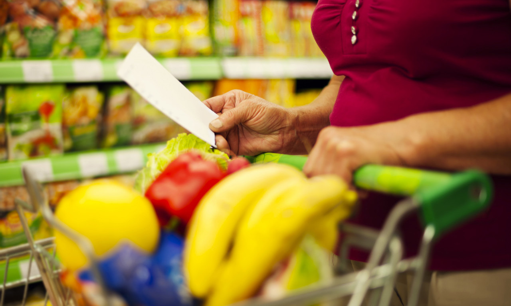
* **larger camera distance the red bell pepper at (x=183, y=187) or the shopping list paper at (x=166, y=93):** The shopping list paper
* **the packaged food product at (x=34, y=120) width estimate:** 166 millimeters
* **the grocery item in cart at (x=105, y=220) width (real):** 102 millimeters
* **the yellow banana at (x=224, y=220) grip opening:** 44 millimeters
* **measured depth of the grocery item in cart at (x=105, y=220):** 558 millimeters
